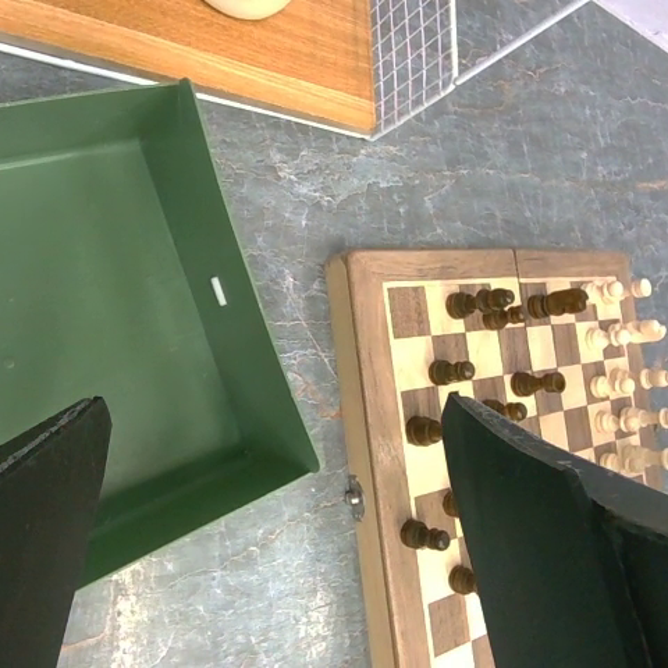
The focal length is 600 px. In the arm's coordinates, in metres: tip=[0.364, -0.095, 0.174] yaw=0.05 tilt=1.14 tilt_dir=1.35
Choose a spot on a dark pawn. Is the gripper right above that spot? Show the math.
Dark pawn: pixel (422, 539)
Spot straight below the gripper: (109, 428)
Gap right in the picture ≈ 0.166 m
Gap up in the picture ≈ -0.060 m
Picture right, in the arm's axes = (cos(yaw), sin(yaw)) = (cos(0.05), sin(0.05)) = (0.999, 0.050)
Picture up, in the arm's axes = (-sin(yaw), cos(yaw)) = (-0.050, 0.999)
Move = gap right × picture right + gap up × picture up = 0.166 × (0.999, 0.050) + (-0.060) × (-0.050, 0.999) = (0.169, -0.052) m
Target = tip + move = (0.364, -0.095) + (0.169, -0.052) = (0.533, -0.147) m
Length of the move = √(0.169² + (-0.052)²) = 0.177 m
Lined up (within 0.02 m)? 0.177 ≥ 0.02, so no
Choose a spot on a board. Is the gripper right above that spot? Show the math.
Board: pixel (397, 333)
Spot straight below the gripper: (109, 428)
Gap right in the picture ≈ 0.159 m
Gap up in the picture ≈ 0.056 m
Picture right, in the arm's axes = (cos(yaw), sin(yaw)) = (cos(0.05), sin(0.05)) = (0.999, 0.050)
Picture up, in the arm's axes = (-sin(yaw), cos(yaw)) = (-0.050, 0.999)
Move = gap right × picture right + gap up × picture up = 0.159 × (0.999, 0.050) + 0.056 × (-0.050, 0.999) = (0.156, 0.064) m
Target = tip + move = (0.364, -0.095) + (0.156, 0.064) = (0.520, -0.031) m
Length of the move = √(0.156² + 0.064²) = 0.169 m
Lined up (within 0.02 m)? 0.169 ≥ 0.02, so no
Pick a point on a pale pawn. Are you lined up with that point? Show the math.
Pale pawn: pixel (656, 376)
Spot straight below the gripper: (109, 428)
Gap right in the picture ≈ 0.378 m
Gap up in the picture ≈ 0.039 m
Picture right, in the arm's axes = (cos(yaw), sin(yaw)) = (cos(0.05), sin(0.05)) = (0.999, 0.050)
Picture up, in the arm's axes = (-sin(yaw), cos(yaw)) = (-0.050, 0.999)
Move = gap right × picture right + gap up × picture up = 0.378 × (0.999, 0.050) + 0.039 × (-0.050, 0.999) = (0.376, 0.058) m
Target = tip + move = (0.364, -0.095) + (0.376, 0.058) = (0.740, -0.037) m
Length of the move = √(0.376² + 0.058²) = 0.380 m
Lined up (within 0.02 m)? 0.380 ≥ 0.02, so no
